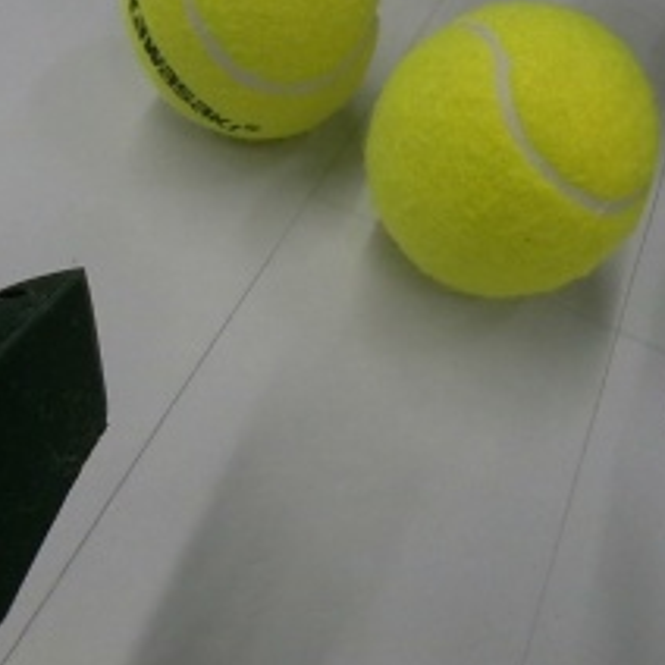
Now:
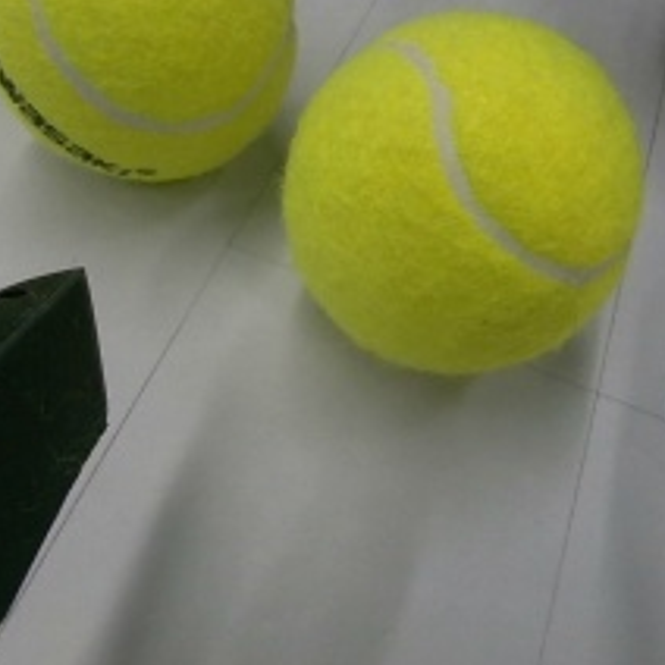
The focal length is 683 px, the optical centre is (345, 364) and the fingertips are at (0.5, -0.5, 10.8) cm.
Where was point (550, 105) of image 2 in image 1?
[586, 69]
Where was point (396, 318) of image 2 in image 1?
[457, 236]
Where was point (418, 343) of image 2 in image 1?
[473, 259]
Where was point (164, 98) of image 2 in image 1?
[276, 64]
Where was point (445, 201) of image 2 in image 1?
[501, 139]
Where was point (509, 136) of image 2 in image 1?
[553, 90]
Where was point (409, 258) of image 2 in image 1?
[471, 184]
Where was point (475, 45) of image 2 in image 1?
[529, 23]
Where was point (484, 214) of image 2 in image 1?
[531, 150]
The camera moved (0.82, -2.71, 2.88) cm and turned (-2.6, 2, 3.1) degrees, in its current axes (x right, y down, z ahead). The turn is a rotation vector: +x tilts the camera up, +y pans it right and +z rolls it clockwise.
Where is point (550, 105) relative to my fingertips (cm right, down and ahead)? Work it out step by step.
Same point in image 1: (586, 69)
Lens distortion: small
Without the rotation = (586, 69) rotated by (2.6, -2, -3.1) degrees = (547, 23)
Disparity in y = 23 - 105 = -82 px
Pixels from centre = 23 - 364 = -341 px
Depth = (focal length · move down - pixels from centre · move ahead) / disparity = (683 · (-2.71) - (-341) · 2.88) / (-82) = (-1850.93 - (-982.08)) / (-82) = -868.85 / (-82) = 10.6 cm
Right of the camera = (x - centre x) · depth / focal length = (550 - 345) · 10.6 / 683 = 3.2 cm
Down from the camera = (y - centre y) · depth / focal length = (105 - 364) · 10.6 / 683 = -4.0 cm
From the fingertips = (right, down, depth) - fingertips = (3.2, -4.0, 10.6) - (0.5, -0.5, 10.8) = (2.7, -3.5, -0.2) cm
If I closed now, would that point be between the fingertips? no
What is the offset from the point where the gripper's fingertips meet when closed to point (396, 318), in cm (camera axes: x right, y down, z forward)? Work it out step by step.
Same point in image 1: (457, 236)
Lens distortion: small
Without the rotation = (457, 236) rotated by (2.6, -2, -3.1) degrees = (426, 199)
Disparity in y = 199 - 318 = -119 px
Pixels from centre = 199 - 364 = -165 px
Depth = (focal length · move down - pixels from centre · move ahead) / disparity = (683 · (-2.71) - (-165) · 2.88) / (-119) = (-1850.93 - (-475.2)) / (-119) = -1375.73 / (-119) = 11.6 cm
Right of the camera = (x - centre x) · depth / focal length = (396 - 345) · 11.6 / 683 = 0.9 cm
Down from the camera = (y - centre y) · depth / focal length = (318 - 364) · 11.6 / 683 = -0.8 cm
From the fingertips = (right, down, depth) - fingertips = (0.9, -0.8, 11.6) - (0.5, -0.5, 10.8) = (0.4, -0.3, 0.8) cm
If I closed now, would that point be between the fingertips? maybe
